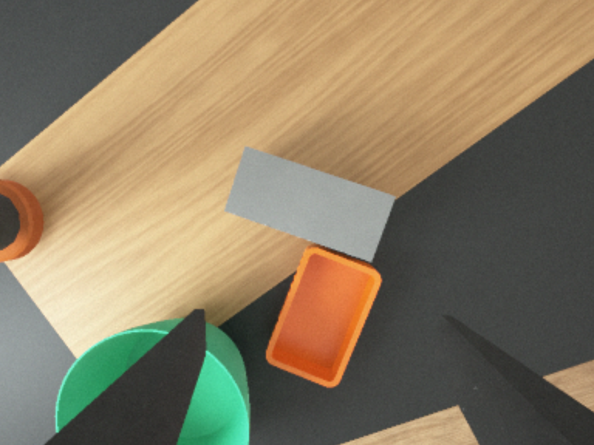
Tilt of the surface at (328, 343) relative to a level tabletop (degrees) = 0
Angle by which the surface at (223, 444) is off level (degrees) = 78
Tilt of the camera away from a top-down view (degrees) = 4
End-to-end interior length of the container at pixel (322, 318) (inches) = 4
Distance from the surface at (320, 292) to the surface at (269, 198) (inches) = 5
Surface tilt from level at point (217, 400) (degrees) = 0
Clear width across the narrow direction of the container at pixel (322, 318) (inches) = 3
